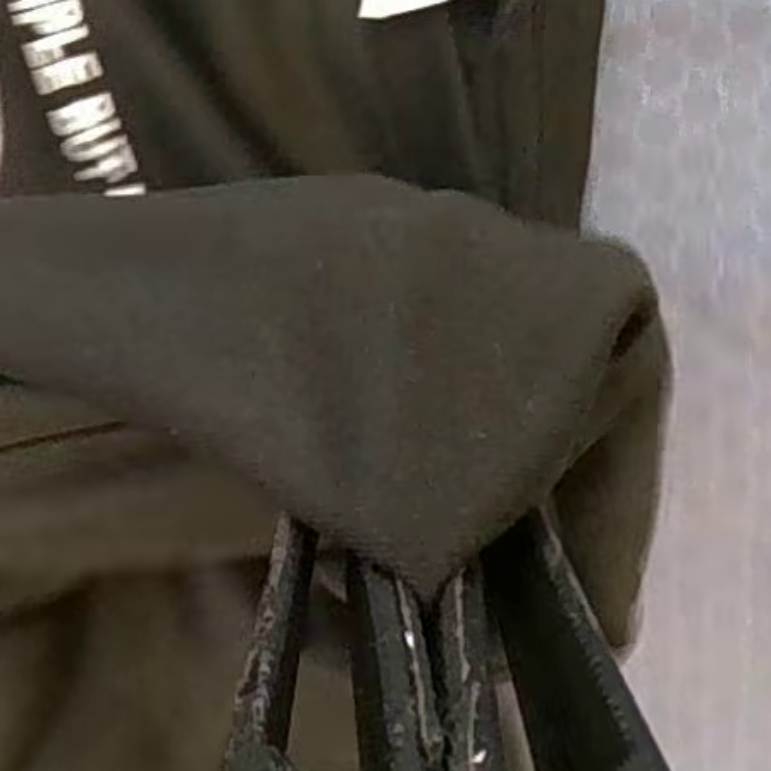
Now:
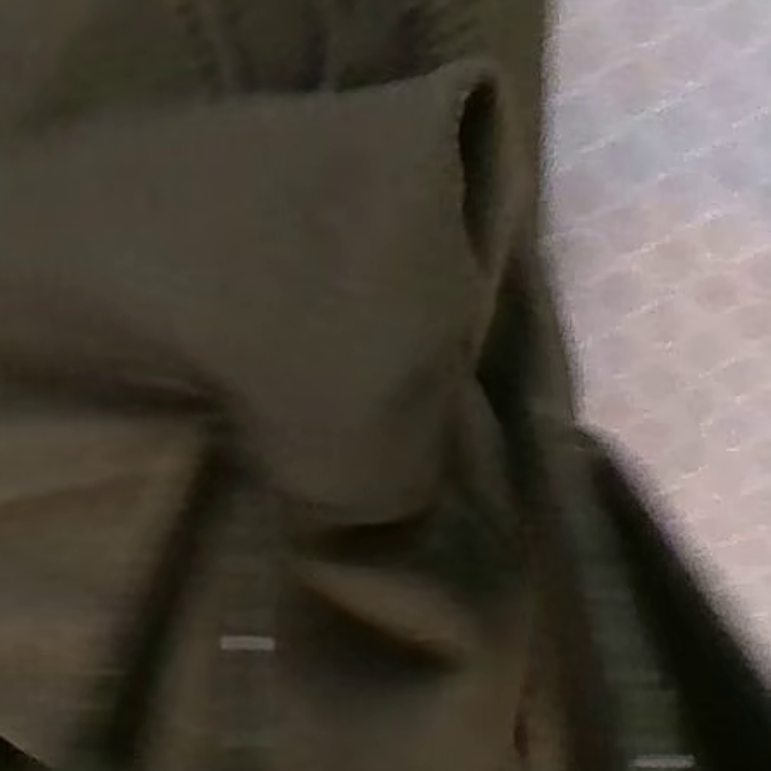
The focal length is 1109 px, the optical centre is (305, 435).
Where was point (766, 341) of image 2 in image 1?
out of view
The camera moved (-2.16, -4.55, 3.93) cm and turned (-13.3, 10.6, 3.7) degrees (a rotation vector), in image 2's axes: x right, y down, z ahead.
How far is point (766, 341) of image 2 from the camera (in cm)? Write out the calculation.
Match in image 1: out of view, so can't triangulate
Depth by eye ~ 16.2 cm
